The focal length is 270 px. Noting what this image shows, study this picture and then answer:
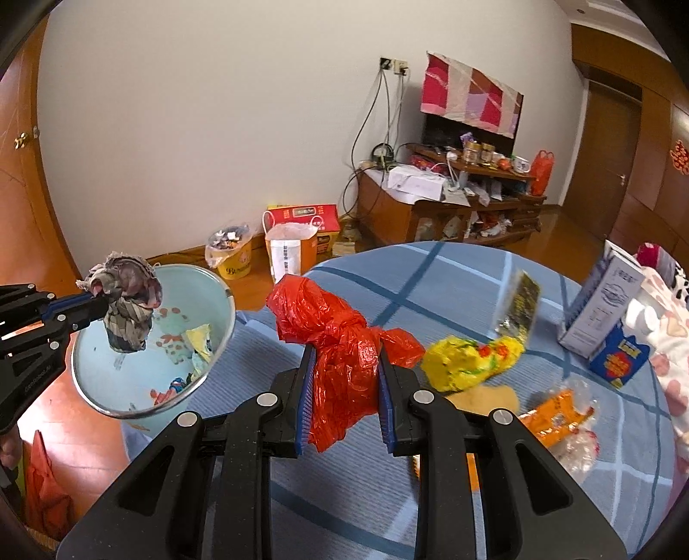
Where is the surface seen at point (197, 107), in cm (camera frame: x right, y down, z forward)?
(-65.1, -79.2, 88.4)

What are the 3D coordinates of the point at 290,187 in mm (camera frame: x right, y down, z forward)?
(-269, -505, 1332)

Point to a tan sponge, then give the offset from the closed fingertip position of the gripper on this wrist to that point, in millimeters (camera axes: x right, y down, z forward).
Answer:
(491, 399), offset (110, 49, 31)

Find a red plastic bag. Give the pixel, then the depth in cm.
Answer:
(335, 345), 10.7 cm

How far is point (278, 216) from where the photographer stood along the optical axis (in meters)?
1.219

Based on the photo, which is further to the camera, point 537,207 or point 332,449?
point 537,207

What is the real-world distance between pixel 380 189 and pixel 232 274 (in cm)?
83.3

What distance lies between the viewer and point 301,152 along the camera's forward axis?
1241mm

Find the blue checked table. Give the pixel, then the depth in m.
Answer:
[452,284], 0.297 m

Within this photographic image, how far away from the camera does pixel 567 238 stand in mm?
2046

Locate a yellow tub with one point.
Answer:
(230, 254)

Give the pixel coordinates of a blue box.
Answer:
(620, 357)

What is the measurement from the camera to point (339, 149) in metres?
1.307

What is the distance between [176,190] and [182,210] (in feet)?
0.371

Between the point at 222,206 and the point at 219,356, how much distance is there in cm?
123.2

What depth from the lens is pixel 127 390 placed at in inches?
10.64

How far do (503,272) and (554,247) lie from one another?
229.4 cm

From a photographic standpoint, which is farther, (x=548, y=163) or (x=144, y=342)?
(x=548, y=163)

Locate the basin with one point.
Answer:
(86, 388)

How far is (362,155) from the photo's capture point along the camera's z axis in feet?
4.524

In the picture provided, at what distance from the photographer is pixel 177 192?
3.547 ft

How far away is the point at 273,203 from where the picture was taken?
4.432ft
